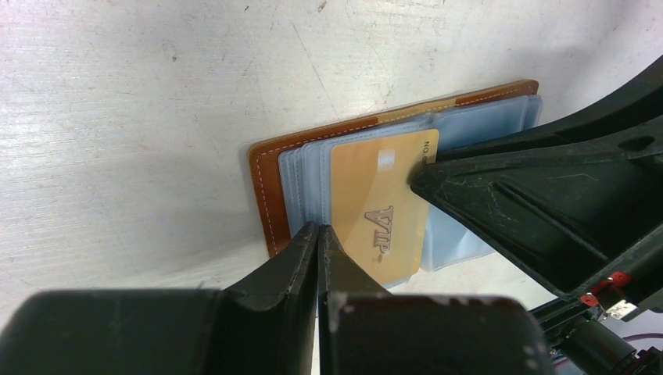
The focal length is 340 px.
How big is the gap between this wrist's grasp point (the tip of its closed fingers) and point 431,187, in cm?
5.5

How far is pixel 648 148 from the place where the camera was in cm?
11.4

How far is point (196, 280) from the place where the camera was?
0.491 ft

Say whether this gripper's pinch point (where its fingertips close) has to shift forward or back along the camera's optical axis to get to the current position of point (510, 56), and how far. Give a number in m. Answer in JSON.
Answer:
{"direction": "forward", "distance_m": 0.019}

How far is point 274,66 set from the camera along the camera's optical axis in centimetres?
12.0

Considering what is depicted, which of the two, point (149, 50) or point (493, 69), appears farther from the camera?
point (493, 69)

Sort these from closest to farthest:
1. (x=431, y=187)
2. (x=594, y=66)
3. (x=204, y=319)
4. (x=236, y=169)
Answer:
(x=204, y=319), (x=236, y=169), (x=431, y=187), (x=594, y=66)

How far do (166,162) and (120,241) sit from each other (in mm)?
36

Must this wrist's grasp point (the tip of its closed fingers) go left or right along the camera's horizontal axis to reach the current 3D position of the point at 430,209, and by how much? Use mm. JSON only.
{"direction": "right", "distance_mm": 58}

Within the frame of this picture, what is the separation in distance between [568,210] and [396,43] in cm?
9.7

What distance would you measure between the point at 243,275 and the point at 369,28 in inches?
4.75

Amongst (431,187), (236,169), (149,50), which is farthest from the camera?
(431,187)

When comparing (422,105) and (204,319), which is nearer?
(204,319)

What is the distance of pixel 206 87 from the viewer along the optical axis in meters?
0.113

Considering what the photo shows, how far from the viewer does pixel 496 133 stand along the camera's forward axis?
17.6 centimetres

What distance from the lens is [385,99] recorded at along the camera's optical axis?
0.148 meters

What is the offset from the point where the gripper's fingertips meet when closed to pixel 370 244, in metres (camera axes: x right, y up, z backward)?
(0.026, -0.009, -0.019)

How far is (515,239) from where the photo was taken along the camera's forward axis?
14.8 cm

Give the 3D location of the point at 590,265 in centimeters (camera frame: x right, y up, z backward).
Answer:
(10.4, -2.9, -13.4)

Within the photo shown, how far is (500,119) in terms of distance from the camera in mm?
173

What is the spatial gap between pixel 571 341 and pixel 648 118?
0.398m

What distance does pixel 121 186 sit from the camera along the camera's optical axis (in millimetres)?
116

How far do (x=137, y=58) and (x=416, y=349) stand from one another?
0.111 m

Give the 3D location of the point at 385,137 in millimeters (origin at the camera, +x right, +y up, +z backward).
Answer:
(24, 24, -148)

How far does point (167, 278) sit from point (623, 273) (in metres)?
0.184

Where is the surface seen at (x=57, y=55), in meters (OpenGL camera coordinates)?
(-0.075, 0.038, -0.092)

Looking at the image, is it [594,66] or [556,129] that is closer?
[556,129]
